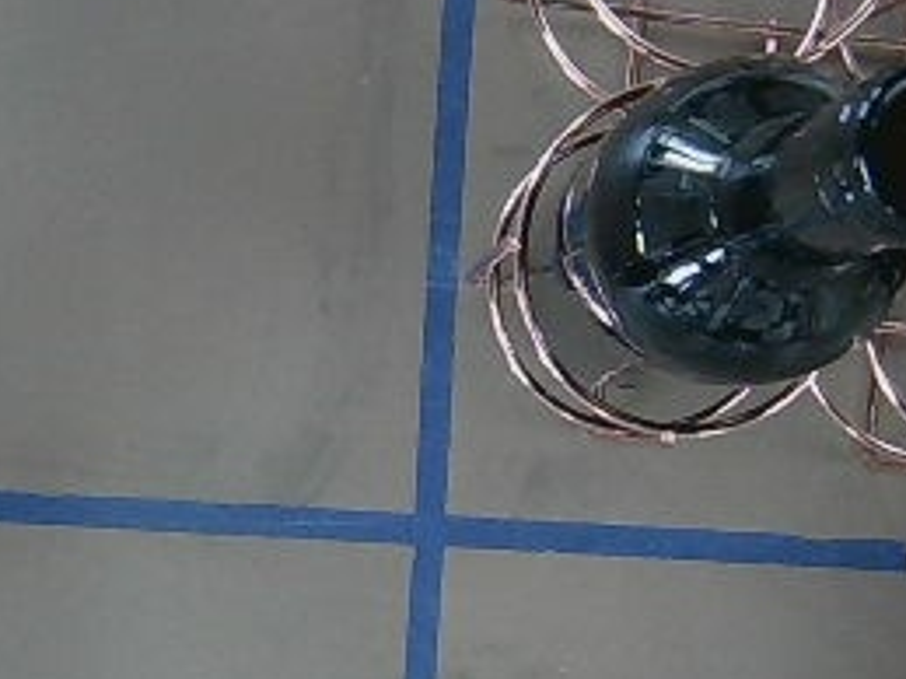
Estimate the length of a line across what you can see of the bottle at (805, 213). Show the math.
Real size: about 6.6 cm
Endpoints: (668, 85), (893, 295)
Size in pixels = sqrt((893 - 668)^2 + (295 - 85)^2) = 308 px
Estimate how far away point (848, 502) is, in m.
0.515
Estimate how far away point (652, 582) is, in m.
0.514
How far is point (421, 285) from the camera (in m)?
0.507
